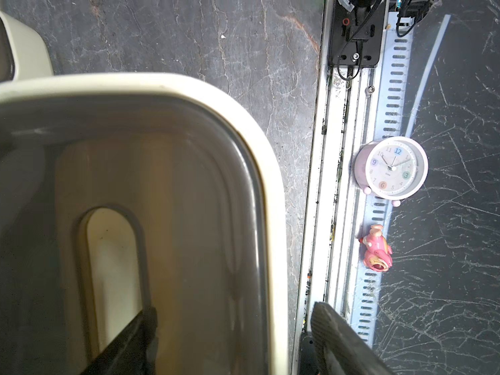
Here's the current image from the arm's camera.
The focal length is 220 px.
**Question:** What's the straight-line gap from fingertip to the white alarm clock seen at (390, 164)?
**Answer:** About 336 mm.

